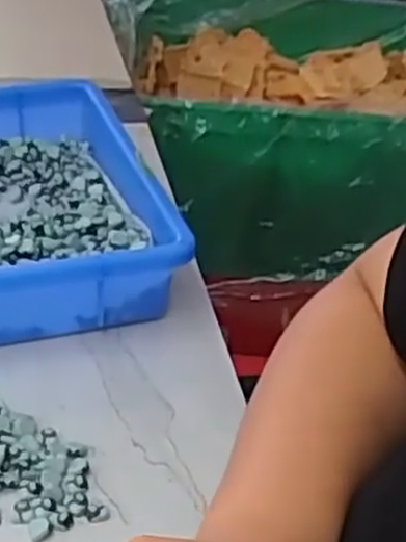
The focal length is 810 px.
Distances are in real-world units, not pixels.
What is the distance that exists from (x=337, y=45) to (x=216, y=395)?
997 millimetres

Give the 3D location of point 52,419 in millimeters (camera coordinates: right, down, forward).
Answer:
(-86, 84, 451)

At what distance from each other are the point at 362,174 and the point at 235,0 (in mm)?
426

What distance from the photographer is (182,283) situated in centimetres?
54.3

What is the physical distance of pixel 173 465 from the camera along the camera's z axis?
17.26 inches

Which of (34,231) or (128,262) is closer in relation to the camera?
(128,262)

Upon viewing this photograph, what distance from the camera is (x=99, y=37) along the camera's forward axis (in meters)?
1.258

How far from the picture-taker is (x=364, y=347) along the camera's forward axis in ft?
1.296

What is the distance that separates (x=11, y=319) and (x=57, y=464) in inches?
4.17

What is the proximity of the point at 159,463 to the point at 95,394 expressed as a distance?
0.066m

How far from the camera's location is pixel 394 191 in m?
1.027

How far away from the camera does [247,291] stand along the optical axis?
1082mm

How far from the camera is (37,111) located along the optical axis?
0.665 metres

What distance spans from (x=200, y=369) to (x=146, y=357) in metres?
0.036

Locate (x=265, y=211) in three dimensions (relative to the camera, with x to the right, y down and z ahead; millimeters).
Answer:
(76, -70, 1043)

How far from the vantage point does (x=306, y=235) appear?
1062 millimetres

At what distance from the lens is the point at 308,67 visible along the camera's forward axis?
1214 millimetres

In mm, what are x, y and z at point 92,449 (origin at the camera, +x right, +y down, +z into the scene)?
(-61, 99, 439)

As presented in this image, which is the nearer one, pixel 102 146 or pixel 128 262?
pixel 128 262

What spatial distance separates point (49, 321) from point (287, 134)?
1.821 ft
